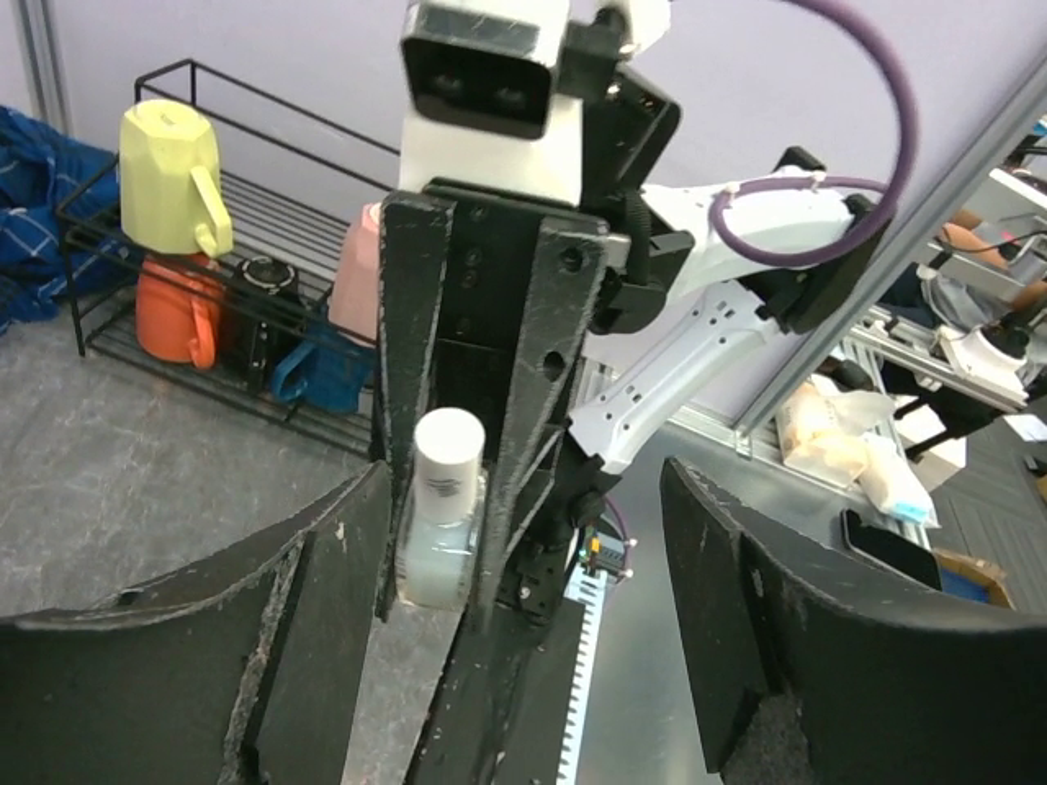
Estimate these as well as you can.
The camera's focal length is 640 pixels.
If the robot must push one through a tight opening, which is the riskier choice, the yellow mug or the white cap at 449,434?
The yellow mug
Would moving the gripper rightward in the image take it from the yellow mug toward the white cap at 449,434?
Yes
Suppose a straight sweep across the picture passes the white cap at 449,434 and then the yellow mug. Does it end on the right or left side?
Left
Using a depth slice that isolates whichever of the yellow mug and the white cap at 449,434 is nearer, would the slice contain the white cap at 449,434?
Yes
